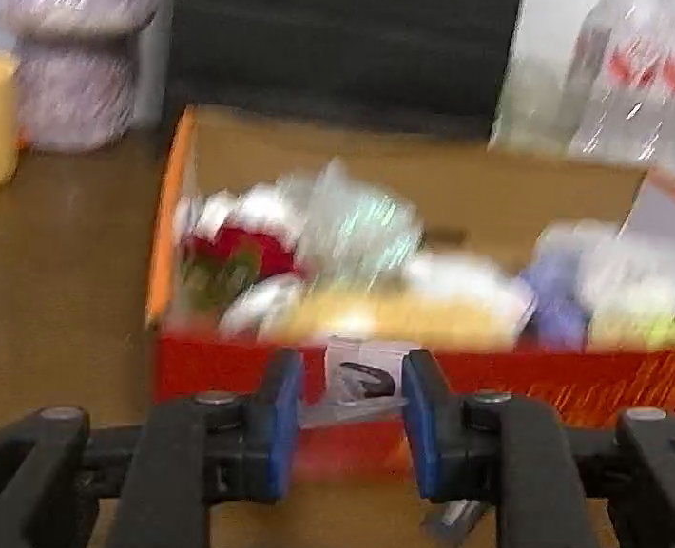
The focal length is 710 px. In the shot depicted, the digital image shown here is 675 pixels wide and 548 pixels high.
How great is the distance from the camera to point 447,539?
9.66 inches

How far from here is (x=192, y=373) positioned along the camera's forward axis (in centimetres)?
22.7

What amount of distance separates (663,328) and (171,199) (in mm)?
253

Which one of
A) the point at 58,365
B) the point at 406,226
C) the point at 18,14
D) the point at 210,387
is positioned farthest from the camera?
the point at 18,14

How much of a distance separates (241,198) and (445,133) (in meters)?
0.181

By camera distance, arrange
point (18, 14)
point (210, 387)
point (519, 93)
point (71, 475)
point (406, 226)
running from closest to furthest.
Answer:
point (71, 475) → point (210, 387) → point (406, 226) → point (18, 14) → point (519, 93)

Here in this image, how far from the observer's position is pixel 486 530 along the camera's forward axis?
0.828 ft

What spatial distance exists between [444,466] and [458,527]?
0.165m

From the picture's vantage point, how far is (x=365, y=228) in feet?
1.106

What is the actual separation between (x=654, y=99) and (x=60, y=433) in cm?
63.6

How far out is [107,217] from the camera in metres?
0.434

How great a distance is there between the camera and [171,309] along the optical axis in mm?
241

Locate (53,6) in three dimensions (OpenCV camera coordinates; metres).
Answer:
(-0.202, -0.184, 0.446)

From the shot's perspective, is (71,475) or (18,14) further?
(18,14)

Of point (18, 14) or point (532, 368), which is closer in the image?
point (532, 368)

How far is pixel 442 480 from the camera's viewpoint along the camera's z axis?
0.100 meters

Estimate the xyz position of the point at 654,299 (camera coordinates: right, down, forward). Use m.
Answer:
(0.168, 0.017, 0.353)

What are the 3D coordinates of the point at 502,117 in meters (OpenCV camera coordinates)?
(0.147, -0.138, 0.610)

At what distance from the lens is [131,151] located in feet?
1.748

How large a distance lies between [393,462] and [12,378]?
0.165m

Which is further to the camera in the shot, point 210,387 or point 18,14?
point 18,14

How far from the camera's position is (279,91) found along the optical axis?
507 millimetres

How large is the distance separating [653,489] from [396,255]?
0.863 ft
